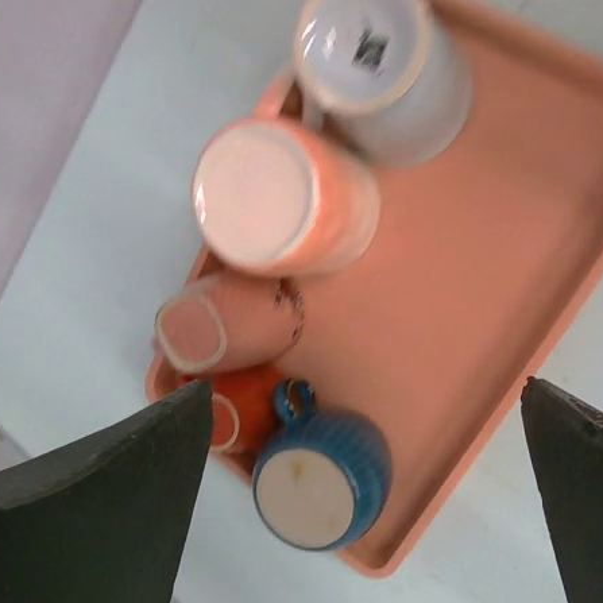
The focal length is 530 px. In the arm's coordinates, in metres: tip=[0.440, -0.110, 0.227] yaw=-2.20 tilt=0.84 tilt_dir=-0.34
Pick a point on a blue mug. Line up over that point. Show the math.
Blue mug: pixel (323, 478)
Spot straight below the gripper: (467, 328)
Offset right in the image ≈ -0.072 m
Offset up in the image ≈ -0.082 m
Image right, in the arm's axes = (cos(yaw), sin(yaw)) = (cos(-2.20), sin(-2.20)) = (-0.589, -0.808)
Image up, in the arm's axes = (-sin(yaw), cos(yaw)) = (0.808, -0.589)
Move = offset right · image right + offset up · image up = -0.072 · (-0.589, -0.808) + (-0.082) · (0.808, -0.589) = (-0.024, 0.106) m
Target = tip + move = (0.440, -0.110) + (-0.024, 0.106) = (0.416, -0.004) m
Length of the move = √((-0.024)² + 0.106²) = 0.109 m
Lined up before moving (within 0.02 m)? 0.109 ≥ 0.02, so no
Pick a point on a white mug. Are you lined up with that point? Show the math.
White mug: pixel (383, 69)
Spot straight below the gripper: (467, 328)
Offset right in the image ≈ -0.024 m
Offset up in the image ≈ 0.127 m
Image right, in the arm's axes = (cos(yaw), sin(yaw)) = (cos(-2.20), sin(-2.20)) = (-0.589, -0.808)
Image up, in the arm's axes = (-sin(yaw), cos(yaw)) = (0.808, -0.589)
Move = offset right · image right + offset up · image up = -0.024 · (-0.589, -0.808) + 0.127 · (0.808, -0.589) = (0.117, -0.055) m
Target = tip + move = (0.440, -0.110) + (0.117, -0.055) = (0.557, -0.165) m
Length of the move = √(0.117² + (-0.055)²) = 0.129 m
Lined up (within 0.02 m)? 0.129 ≥ 0.02, so no
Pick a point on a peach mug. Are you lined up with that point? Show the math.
Peach mug: pixel (282, 196)
Spot straight below the gripper: (467, 328)
Offset right in the image ≈ -0.078 m
Offset up in the image ≈ 0.073 m
Image right, in the arm's axes = (cos(yaw), sin(yaw)) = (cos(-2.20), sin(-2.20)) = (-0.589, -0.808)
Image up, in the arm's axes = (-sin(yaw), cos(yaw)) = (0.808, -0.589)
Move = offset right · image right + offset up · image up = -0.078 · (-0.589, -0.808) + 0.073 · (0.808, -0.589) = (0.105, 0.020) m
Target = tip + move = (0.440, -0.110) + (0.105, 0.020) = (0.545, -0.090) m
Length of the move = √(0.105² + 0.020²) = 0.107 m
Lined up (within 0.02 m)? 0.107 ≥ 0.02, so no
